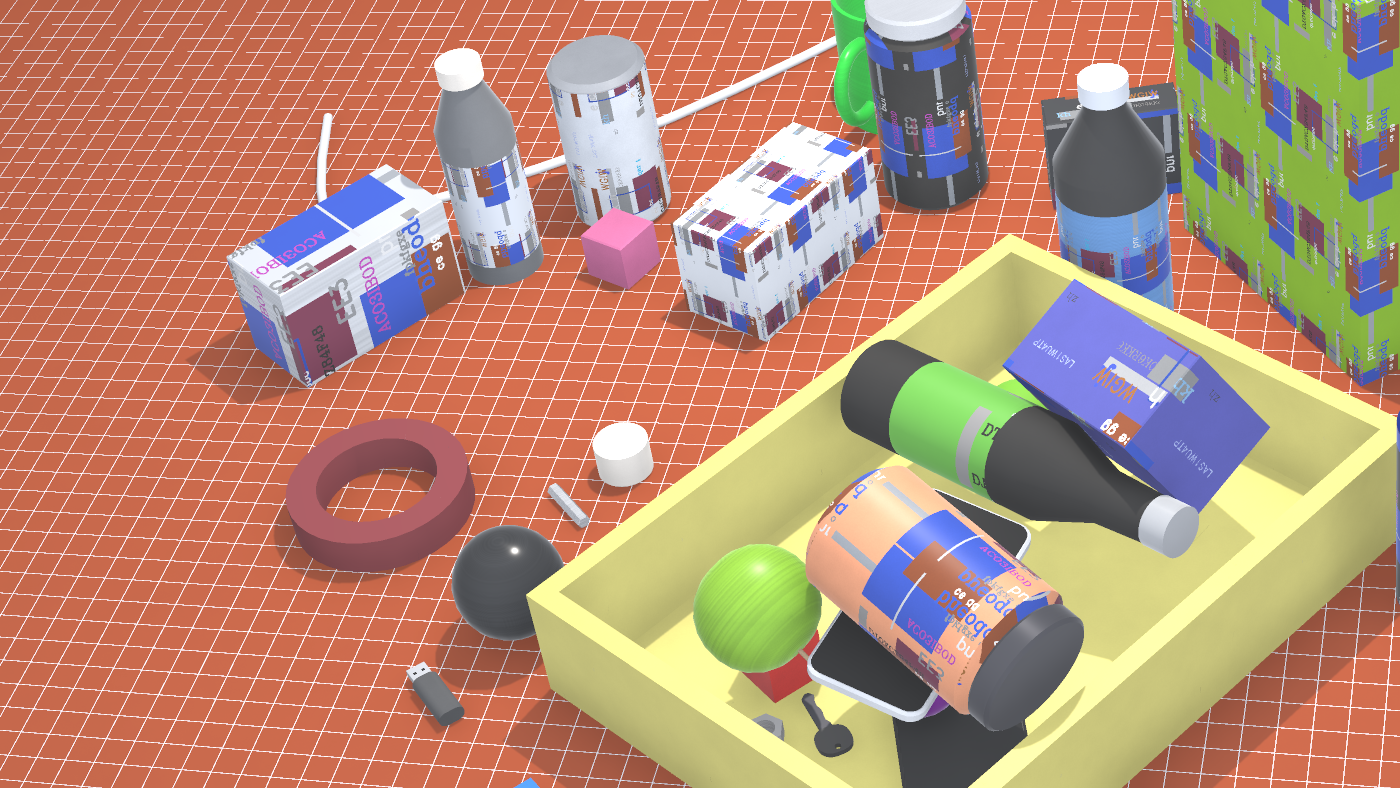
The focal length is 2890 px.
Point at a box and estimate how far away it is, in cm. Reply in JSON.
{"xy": [347, 274], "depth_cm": 187.3}
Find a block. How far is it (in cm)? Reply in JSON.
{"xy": [620, 248], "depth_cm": 190.2}
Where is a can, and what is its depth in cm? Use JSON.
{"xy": [609, 128], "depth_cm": 191.4}
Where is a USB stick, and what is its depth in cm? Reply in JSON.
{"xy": [435, 694], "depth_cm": 164.6}
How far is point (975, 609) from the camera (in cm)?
146.9
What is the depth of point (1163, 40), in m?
2.05
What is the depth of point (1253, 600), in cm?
154.8
